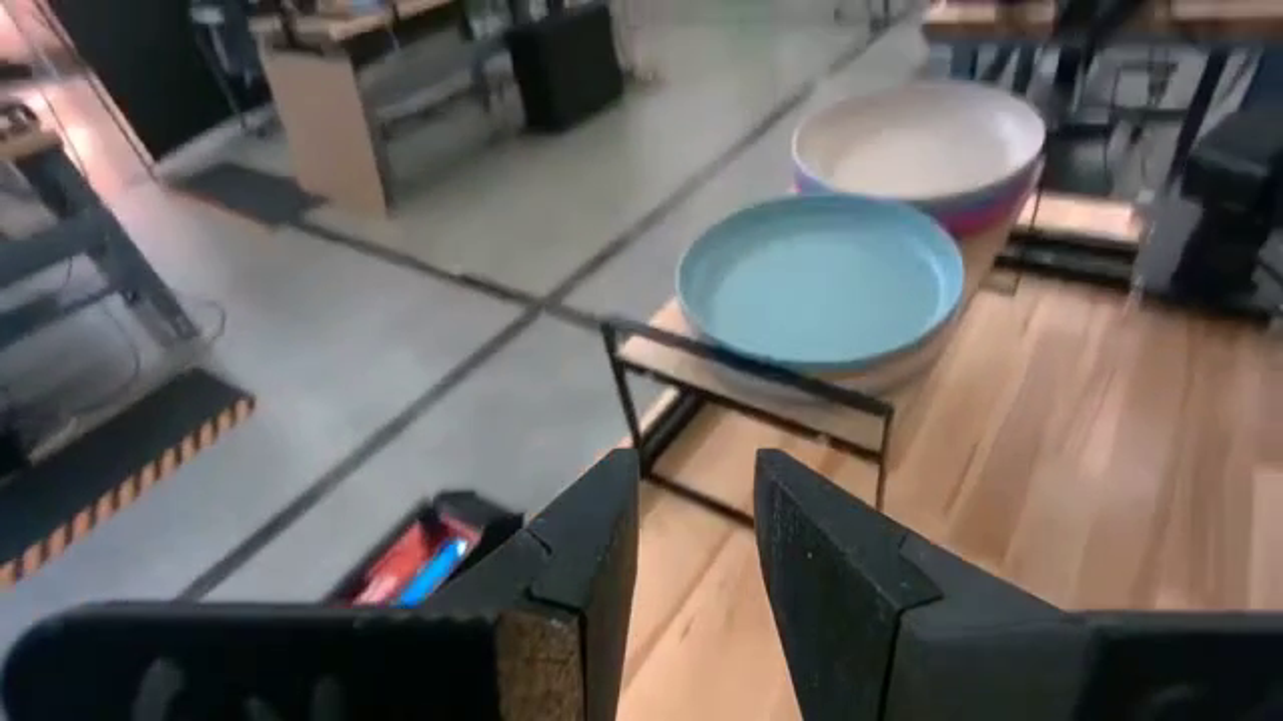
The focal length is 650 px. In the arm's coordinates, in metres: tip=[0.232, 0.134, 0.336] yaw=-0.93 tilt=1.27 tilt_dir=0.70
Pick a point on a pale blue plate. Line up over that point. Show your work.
Pale blue plate: at (822, 277)
Where the gripper would land: below the image
Error right in the image ≈ 0.088 m
Error up in the image ≈ 0.330 m
Image right, in the arm's axes = (cos(yaw), sin(yaw)) = (cos(-0.93), sin(-0.93)) = (0.598, -0.802)
Image up, in the arm's axes = (-sin(yaw), cos(yaw)) = (0.802, 0.598)
Move = error right · image right + error up · image up = 0.088 · (0.598, -0.802) + 0.330 · (0.802, 0.598) = (0.317, 0.127) m
New position = tip + move = (0.232, 0.134) + (0.317, 0.127) = (0.549, 0.261) m
Length of the move = √(0.317² + 0.127²) = 0.341 m
Lined up to begin with (within 0.02 m)? 0.341 ≥ 0.02, so no
